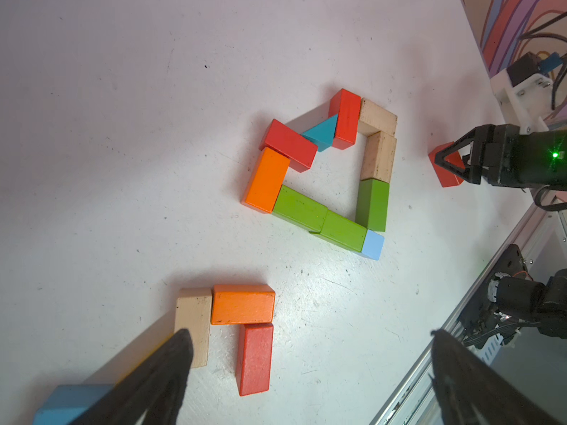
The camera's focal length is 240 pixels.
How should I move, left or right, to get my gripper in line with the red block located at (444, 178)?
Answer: Right.
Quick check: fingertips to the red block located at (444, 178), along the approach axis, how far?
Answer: ~30.6 cm.
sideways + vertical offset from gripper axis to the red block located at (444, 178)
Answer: 22.2 cm right, then 5.0 cm down.
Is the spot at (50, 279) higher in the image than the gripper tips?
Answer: Yes.
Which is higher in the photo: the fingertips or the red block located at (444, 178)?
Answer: The red block located at (444, 178).
